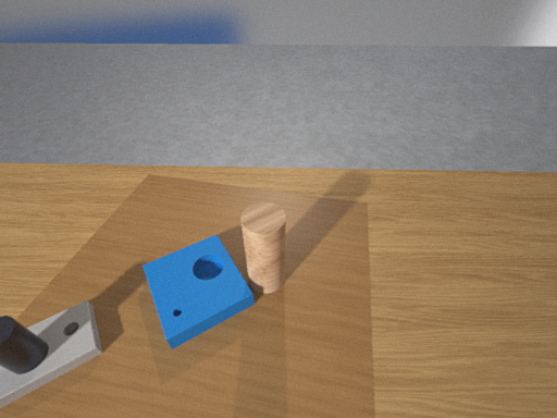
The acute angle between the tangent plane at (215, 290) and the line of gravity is 90°.
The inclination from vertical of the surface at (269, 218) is 90°.
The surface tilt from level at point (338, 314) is 0°.
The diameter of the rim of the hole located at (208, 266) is 2.9cm.
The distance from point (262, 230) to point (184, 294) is 9.6cm.
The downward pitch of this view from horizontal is 43°.
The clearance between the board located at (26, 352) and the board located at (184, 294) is 4.8cm.
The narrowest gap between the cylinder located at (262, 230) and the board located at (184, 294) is 0.6cm.
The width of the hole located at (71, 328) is 1.1cm.
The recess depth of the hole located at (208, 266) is 1.3cm.
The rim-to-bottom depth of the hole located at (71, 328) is 1.0cm.
